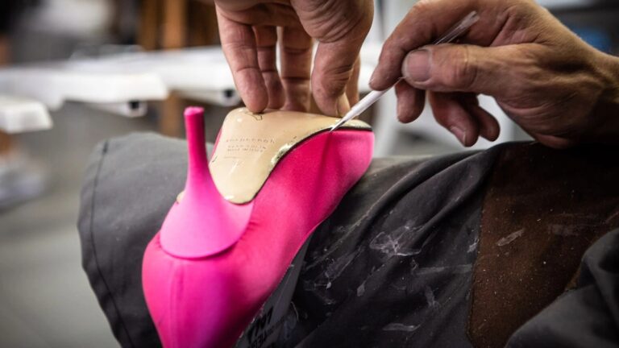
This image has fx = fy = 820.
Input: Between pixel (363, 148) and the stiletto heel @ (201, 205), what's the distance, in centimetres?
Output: 16.6
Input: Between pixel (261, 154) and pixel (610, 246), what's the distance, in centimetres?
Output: 20.5
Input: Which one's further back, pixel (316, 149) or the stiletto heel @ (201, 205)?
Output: pixel (316, 149)
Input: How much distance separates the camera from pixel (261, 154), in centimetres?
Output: 49.4
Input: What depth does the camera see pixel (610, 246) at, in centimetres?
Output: 40.4
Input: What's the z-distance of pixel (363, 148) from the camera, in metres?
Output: 0.561
